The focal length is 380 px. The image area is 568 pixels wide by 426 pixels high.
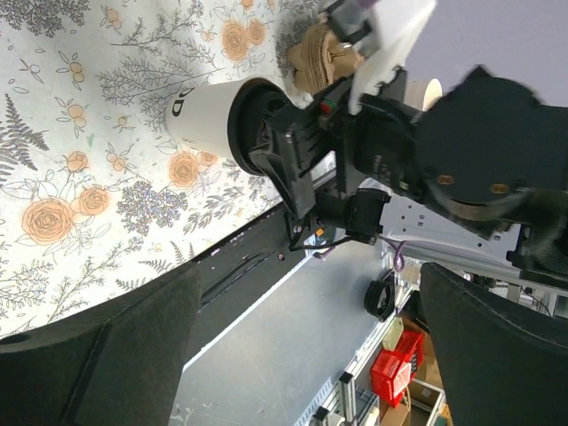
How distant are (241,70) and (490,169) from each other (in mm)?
405

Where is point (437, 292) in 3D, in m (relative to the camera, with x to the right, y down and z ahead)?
(0.052, 0.027, 0.124)

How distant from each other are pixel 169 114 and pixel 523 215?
35.1 cm

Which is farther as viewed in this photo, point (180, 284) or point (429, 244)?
point (429, 244)

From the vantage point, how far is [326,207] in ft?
2.141

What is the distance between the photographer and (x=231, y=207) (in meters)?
0.522

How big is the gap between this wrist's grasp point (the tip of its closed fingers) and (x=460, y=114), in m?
0.092

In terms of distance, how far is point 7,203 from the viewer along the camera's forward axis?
1.066 feet

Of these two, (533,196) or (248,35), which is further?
(248,35)

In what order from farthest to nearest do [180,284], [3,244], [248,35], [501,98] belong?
1. [248,35]
2. [3,244]
3. [501,98]
4. [180,284]

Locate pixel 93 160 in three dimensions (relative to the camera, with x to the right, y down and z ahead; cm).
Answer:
(-17.6, -4.9, 37.1)

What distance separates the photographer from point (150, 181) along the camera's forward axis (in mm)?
421

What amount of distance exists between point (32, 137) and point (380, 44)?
0.290m

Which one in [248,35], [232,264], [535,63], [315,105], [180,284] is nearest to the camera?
[180,284]

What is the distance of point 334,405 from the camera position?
0.903 meters

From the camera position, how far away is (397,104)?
0.241 meters

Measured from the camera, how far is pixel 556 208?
0.162m

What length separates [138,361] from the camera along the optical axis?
99 mm

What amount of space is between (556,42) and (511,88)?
645 millimetres

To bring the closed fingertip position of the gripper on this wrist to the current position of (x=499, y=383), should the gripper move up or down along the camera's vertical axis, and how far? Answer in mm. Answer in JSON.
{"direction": "down", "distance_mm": 19}

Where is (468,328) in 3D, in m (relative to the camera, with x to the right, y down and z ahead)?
(0.050, 0.032, 0.099)

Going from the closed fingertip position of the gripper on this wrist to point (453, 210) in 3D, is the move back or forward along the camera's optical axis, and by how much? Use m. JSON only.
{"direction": "forward", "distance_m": 0.029}

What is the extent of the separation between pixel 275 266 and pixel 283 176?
0.340m

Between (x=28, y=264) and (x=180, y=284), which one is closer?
(x=180, y=284)

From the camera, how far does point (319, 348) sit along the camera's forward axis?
0.788m

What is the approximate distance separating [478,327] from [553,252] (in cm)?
14.0

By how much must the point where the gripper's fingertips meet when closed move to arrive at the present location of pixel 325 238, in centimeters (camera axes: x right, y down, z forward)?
(6.8, 2.8, 57.3)
